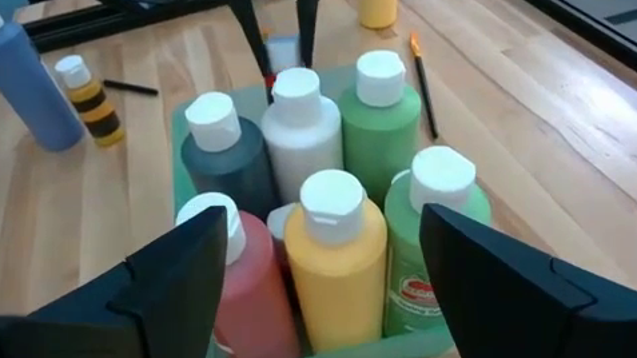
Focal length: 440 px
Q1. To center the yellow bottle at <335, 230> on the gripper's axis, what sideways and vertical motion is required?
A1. Right 0.007 meters, then down 0.040 meters.

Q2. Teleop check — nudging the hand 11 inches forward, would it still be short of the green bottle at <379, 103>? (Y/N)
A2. N.

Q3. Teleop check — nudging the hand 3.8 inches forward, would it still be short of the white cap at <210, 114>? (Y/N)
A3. Y.

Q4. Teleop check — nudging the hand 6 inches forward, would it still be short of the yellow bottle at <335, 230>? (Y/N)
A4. N.

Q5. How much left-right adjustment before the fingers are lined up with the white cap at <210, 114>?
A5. Left 0.055 meters.

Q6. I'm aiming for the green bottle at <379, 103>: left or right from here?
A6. Right.

